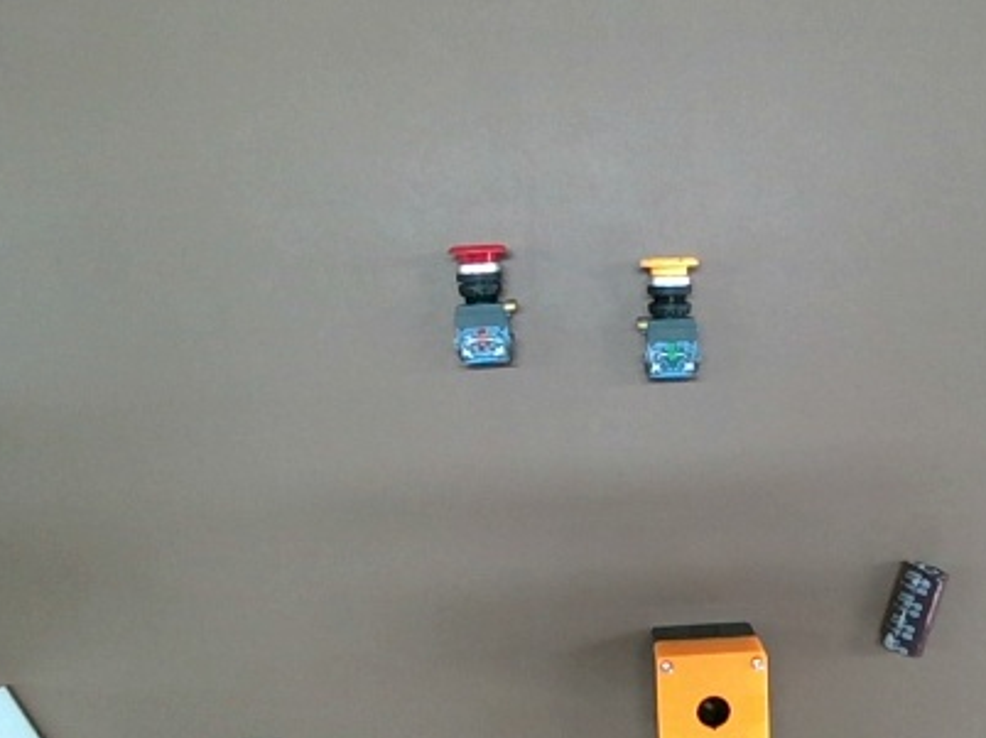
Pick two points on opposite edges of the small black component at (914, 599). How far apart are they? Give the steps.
Real size ≈ 6.5 cm
Edges: (899, 653), (925, 564)
Size in the image = √((925 − 899)² + (653 − 564)²) = 93 px
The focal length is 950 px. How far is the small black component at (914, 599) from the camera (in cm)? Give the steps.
Depth = focal length × real size / size in the image = 950 × 6.5 / 93 = 66.4 cm
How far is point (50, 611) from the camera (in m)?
0.661
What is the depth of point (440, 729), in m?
0.680
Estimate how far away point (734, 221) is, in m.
0.644
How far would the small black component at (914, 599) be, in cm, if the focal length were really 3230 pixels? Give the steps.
Depth = focal length × real size / size in the image = 3230 × 6.5 / 93 = 225.8 cm
